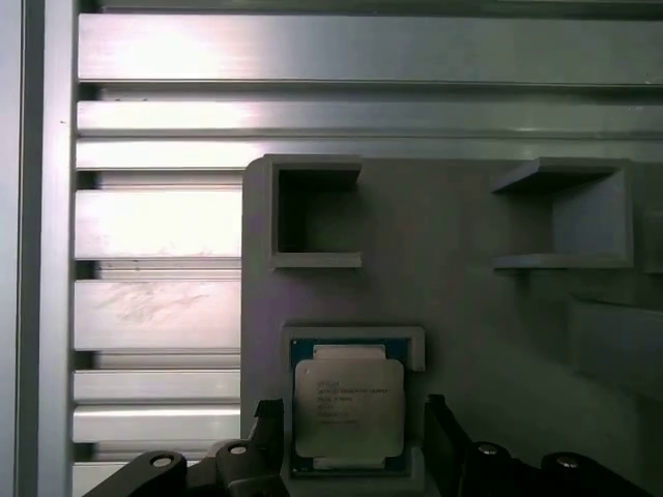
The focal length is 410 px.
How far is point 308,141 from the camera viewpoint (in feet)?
0.607

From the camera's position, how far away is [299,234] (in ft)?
0.572

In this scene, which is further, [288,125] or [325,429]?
[288,125]

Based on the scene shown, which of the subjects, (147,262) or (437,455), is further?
(147,262)

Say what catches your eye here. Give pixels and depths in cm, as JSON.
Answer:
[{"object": "cpu", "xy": [347, 409], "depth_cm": 16.0}, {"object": "grey fixture plate", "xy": [466, 312], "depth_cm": 17.7}]

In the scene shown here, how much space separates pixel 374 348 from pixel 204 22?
0.162 meters

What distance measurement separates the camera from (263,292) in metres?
0.175

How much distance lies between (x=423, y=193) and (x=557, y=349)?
0.295 feet

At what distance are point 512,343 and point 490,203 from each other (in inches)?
2.41

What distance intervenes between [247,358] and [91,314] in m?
0.073

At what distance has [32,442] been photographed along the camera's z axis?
178mm

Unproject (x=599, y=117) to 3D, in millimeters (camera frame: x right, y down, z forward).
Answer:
(125, -63, 189)

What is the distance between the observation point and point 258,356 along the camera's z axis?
0.173 metres

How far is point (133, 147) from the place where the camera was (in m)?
0.183

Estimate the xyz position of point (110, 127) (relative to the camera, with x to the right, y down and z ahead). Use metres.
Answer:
(-0.098, -0.056, 0.183)

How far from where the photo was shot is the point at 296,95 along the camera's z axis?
18.7cm

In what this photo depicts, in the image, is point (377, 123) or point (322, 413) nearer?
point (322, 413)

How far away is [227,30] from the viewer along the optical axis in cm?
18.5
